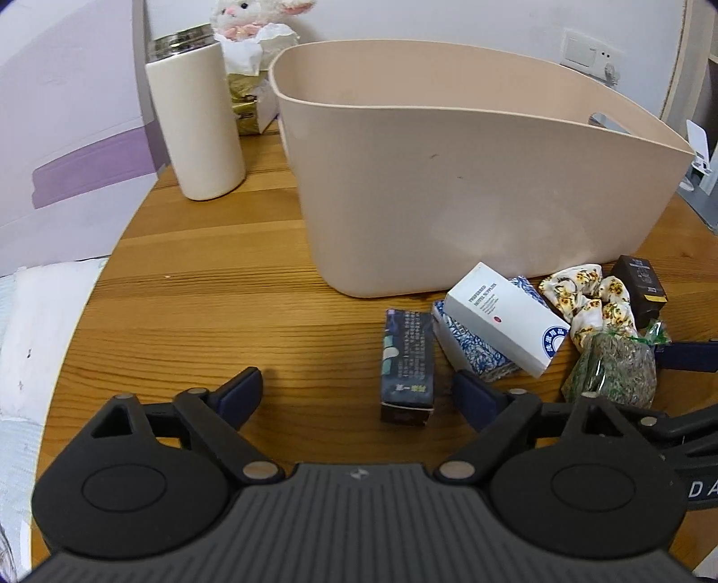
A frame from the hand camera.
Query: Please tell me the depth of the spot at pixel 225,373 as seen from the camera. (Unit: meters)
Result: 0.167 meters.
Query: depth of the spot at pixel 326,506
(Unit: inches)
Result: 1.9 inches.
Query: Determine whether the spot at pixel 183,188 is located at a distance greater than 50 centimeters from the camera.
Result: No.
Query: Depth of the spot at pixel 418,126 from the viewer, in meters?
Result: 0.104 meters.
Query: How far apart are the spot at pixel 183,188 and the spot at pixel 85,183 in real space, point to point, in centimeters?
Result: 44.9 centimeters.
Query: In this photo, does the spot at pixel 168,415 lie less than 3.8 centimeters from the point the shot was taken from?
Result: No.
